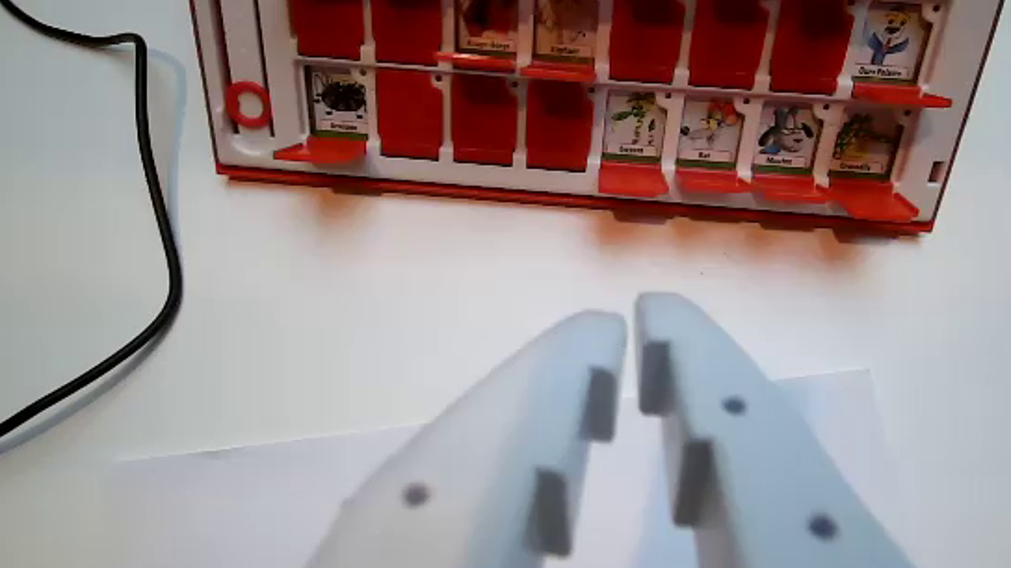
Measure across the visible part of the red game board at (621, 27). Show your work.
Real span: about 30.7 cm
Endpoints: (196, 27), (993, 27)
Span in the image = 993 - 196 = 797 px
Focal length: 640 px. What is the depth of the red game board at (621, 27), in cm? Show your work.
Distance from the camera = focal length * real span / span in the image = 640 * 30.7 / 797 = 24.7 cm
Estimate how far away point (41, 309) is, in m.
0.268
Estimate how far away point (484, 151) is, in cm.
27.3
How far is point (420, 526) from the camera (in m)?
0.062
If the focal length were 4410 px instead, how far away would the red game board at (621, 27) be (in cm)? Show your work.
Distance from the camera = focal length * real span / span in the image = 4410 * 30.7 / 797 = 169.9 cm
